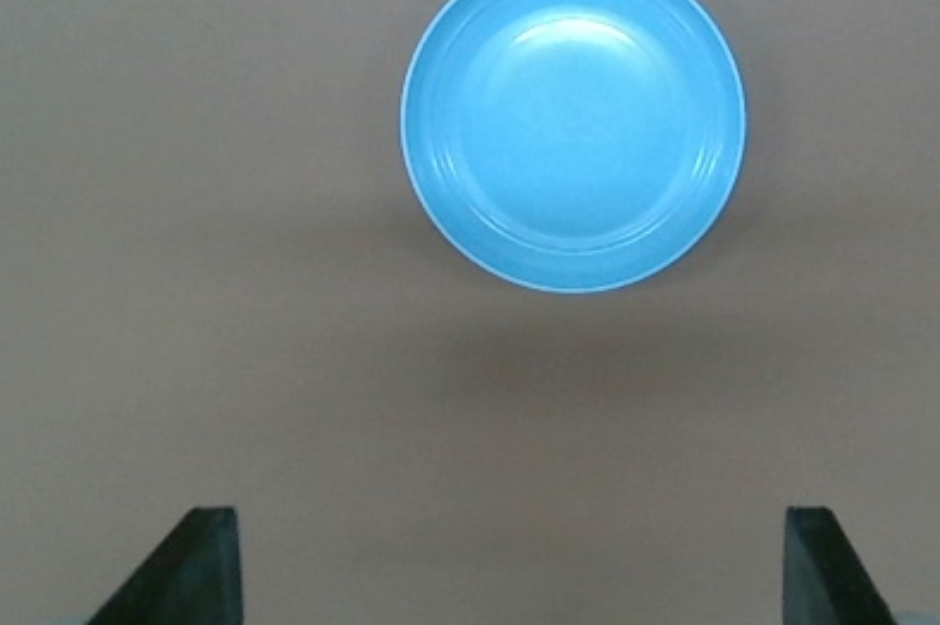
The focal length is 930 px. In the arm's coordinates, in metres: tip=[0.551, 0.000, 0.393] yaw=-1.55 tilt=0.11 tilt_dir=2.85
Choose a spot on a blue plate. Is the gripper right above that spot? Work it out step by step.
Blue plate: pixel (573, 106)
Spot straight below the gripper: (578, 153)
Error right in the image ~ -0.002 m
Error up in the image ~ 0.028 m
Image right, in the arm's axes = (cos(yaw), sin(yaw)) = (cos(-1.55), sin(-1.55)) = (0.021, -1.000)
Image up, in the arm's axes = (-sin(yaw), cos(yaw)) = (1.000, 0.021)
Move = error right * image right + error up * image up = -0.002 * (0.021, -1.000) + 0.028 * (1.000, 0.021) = (0.028, 0.003) m
New position = tip + move = (0.551, 0.000) + (0.028, 0.003) = (0.579, 0.003) m
Distance to move = sqrt(0.028**2 + 0.003**2) = 0.028 m
Lined up (within 0.02 m)? 0.028 >= 0.02, so no
